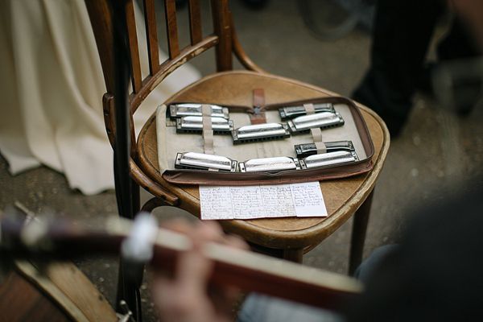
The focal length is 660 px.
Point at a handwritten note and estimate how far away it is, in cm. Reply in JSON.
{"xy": [262, 201], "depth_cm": 100.7}
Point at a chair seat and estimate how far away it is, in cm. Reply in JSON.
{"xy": [331, 189], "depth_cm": 103.7}
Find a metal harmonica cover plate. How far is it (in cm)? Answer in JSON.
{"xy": [204, 162], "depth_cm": 102.0}
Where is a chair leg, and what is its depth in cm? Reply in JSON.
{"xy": [359, 233], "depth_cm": 124.5}
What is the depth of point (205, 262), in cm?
73.4
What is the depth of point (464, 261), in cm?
69.1
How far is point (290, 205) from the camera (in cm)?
100.4
